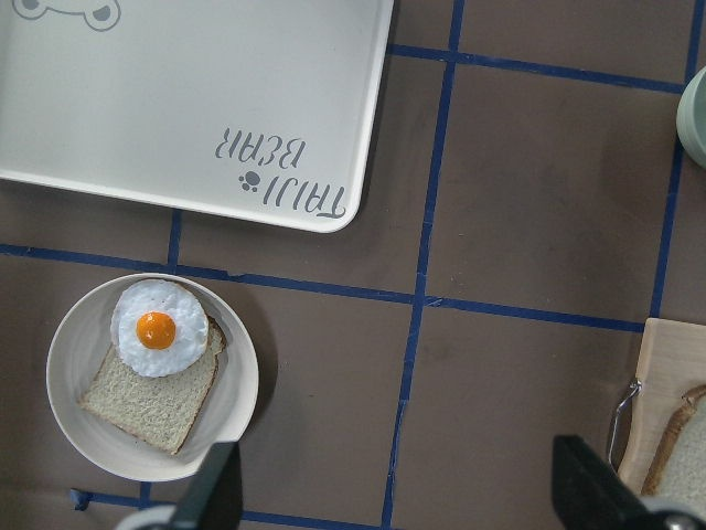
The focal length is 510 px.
> I want to know how far the surface at <492, 63> is from the camera. Answer in meters. Leave out the unit.
0.493
> please estimate depth for the surface at <268, 256>
Answer in meters. Leave out the unit.
0.500
> Find the distance between the surface at <559, 24> and the camera. Answer in meters. Leave out the unit.
0.492
> What's the distance between the surface at <268, 256> and the surface at <374, 65>, in meters? Leave out the unit.
0.208
> how far between the surface at <620, 73> and the surface at <559, 24>
Answer in meters. Leave out the unit.
0.075
